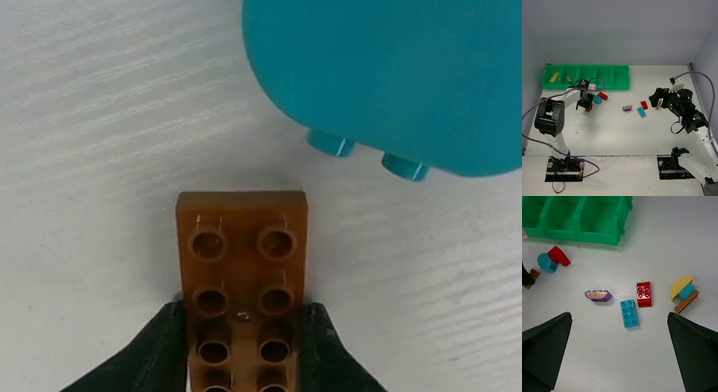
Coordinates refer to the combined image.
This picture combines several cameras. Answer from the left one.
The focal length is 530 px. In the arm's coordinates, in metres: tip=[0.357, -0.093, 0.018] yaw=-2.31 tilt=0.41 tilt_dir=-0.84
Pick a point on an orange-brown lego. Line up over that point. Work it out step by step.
Orange-brown lego: pixel (241, 283)
Spot straight below the gripper: (233, 318)
Error right in the image ≈ 0.002 m
Error up in the image ≈ 0.015 m
Image right, in the arm's axes = (cos(yaw), sin(yaw)) = (cos(-2.31), sin(-2.31)) = (-0.674, -0.739)
Image up, in the arm's axes = (-sin(yaw), cos(yaw)) = (0.739, -0.674)
Move = error right · image right + error up · image up = 0.002 · (-0.674, -0.739) + 0.015 · (0.739, -0.674) = (0.010, -0.012) m
Target = tip + move = (0.357, -0.093) + (0.010, -0.012) = (0.367, -0.105) m
Length of the move = √(0.010² + (-0.012)²) = 0.016 m
Lined up before moving (within 0.02 m)? 0.016 < 0.02, so yes
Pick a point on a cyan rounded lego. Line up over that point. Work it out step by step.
Cyan rounded lego: pixel (429, 45)
Spot straight below the gripper: (233, 318)
Error right in the image ≈ 0.032 m
Error up in the image ≈ 0.075 m
Image right, in the arm's axes = (cos(yaw), sin(yaw)) = (cos(-2.31), sin(-2.31)) = (-0.674, -0.739)
Image up, in the arm's axes = (-sin(yaw), cos(yaw)) = (0.739, -0.674)
Move = error right · image right + error up · image up = 0.032 · (-0.674, -0.739) + 0.075 · (0.739, -0.674) = (0.034, -0.074) m
Target = tip + move = (0.357, -0.093) + (0.034, -0.074) = (0.391, -0.167) m
Length of the move = √(0.034² + (-0.074)²) = 0.081 m
Lined up before moving (within 0.02 m)? 0.081 ≥ 0.02, so no
